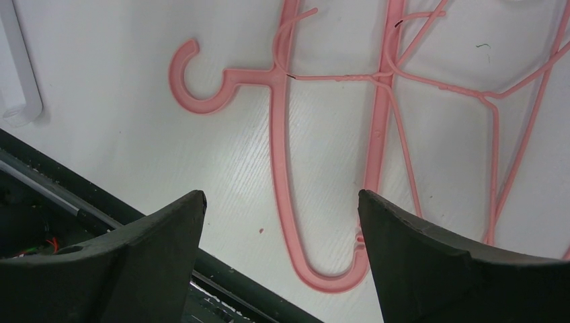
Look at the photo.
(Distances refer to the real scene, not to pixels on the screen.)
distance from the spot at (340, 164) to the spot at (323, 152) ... 0.020 meters
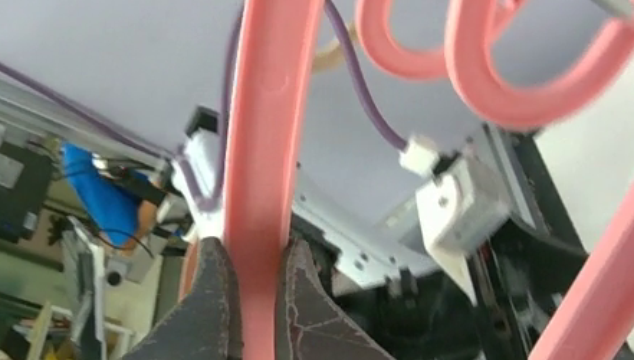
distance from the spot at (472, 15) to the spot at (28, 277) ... 5.078 meters
